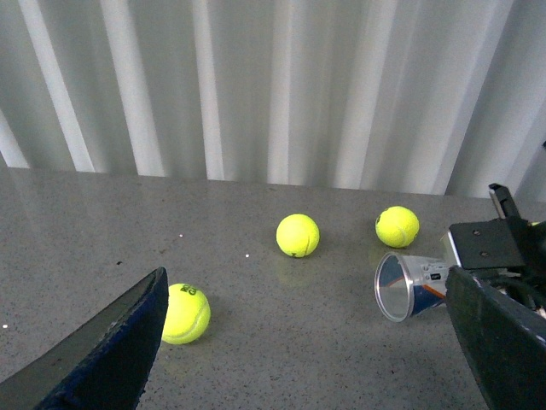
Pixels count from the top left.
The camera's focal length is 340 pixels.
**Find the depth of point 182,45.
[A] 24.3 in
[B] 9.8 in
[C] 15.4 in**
A

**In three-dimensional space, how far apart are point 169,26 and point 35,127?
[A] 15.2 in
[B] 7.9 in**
A

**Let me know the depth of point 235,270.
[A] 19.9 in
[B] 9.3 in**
A

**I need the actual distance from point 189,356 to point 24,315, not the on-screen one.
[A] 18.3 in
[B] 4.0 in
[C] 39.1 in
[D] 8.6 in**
D

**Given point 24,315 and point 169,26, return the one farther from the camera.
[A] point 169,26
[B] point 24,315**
A

